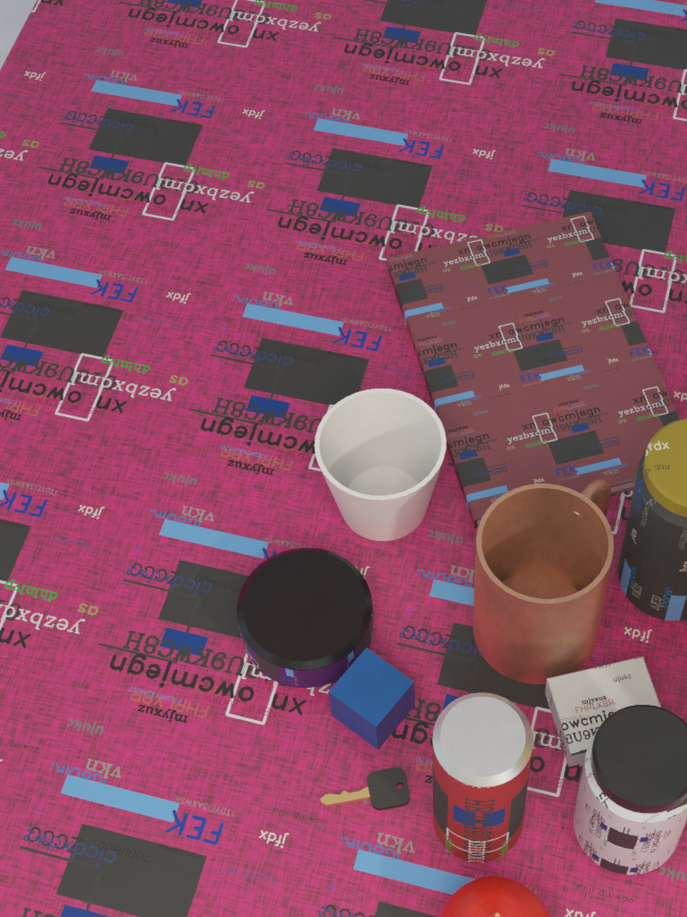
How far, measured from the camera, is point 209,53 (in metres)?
1.322

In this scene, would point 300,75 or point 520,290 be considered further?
point 300,75

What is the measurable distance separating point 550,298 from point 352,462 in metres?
0.196

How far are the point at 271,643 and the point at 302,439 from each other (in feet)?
0.572

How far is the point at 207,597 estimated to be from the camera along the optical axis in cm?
106.3

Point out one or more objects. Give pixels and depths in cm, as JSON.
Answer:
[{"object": "can", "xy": [305, 617], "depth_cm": 101.3}, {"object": "book", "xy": [531, 359], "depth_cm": 113.4}]

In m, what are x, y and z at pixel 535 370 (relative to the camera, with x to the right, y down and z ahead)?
(0.132, -0.061, 1.129)

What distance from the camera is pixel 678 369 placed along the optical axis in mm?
1138

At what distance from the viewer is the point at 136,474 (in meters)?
1.115

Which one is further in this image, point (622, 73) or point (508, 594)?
point (622, 73)

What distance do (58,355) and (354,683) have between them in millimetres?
350

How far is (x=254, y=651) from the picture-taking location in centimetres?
100.7

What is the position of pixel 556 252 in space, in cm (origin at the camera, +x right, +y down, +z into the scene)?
(15.4, -14.8, 118.2)

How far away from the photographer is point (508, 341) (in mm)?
1143

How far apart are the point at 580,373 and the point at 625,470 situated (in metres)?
0.082

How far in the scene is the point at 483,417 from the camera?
1110mm

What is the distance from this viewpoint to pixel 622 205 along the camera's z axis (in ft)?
3.995

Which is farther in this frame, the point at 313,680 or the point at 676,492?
the point at 313,680
